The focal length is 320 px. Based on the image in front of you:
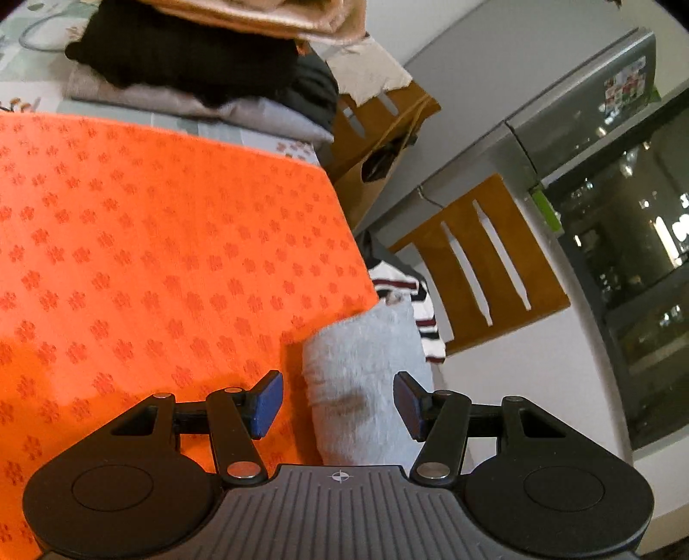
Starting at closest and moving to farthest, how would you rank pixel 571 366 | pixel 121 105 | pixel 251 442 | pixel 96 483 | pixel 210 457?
1. pixel 96 483
2. pixel 251 442
3. pixel 210 457
4. pixel 121 105
5. pixel 571 366

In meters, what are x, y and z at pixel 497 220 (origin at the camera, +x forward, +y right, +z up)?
(0.783, 0.429, 0.214)

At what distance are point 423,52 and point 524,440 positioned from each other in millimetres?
1332

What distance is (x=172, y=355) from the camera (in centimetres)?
15.8

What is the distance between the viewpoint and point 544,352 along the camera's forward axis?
4.037 ft

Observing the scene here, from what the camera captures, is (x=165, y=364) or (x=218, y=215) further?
(x=218, y=215)

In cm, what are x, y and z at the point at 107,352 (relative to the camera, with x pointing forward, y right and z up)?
(13.3, -12.0, -2.7)

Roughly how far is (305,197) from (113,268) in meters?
0.201

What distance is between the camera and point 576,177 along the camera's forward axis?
1.140 metres

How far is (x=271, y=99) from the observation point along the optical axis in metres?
0.295

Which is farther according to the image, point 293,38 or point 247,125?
point 247,125

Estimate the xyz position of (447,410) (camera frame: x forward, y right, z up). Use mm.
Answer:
(93, 34, -35)

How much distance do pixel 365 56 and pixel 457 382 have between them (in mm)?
1501

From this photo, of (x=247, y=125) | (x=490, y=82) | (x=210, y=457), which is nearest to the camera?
(x=210, y=457)

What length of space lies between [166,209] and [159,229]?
0.020 metres

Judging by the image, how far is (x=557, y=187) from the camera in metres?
1.211

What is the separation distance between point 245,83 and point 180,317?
217 mm

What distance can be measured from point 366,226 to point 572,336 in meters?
1.028

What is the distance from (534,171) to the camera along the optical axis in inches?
41.84

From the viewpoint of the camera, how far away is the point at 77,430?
10.5 centimetres

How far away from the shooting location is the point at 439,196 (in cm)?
101.9

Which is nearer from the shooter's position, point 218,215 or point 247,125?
point 218,215

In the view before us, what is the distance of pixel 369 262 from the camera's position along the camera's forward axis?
61.4cm
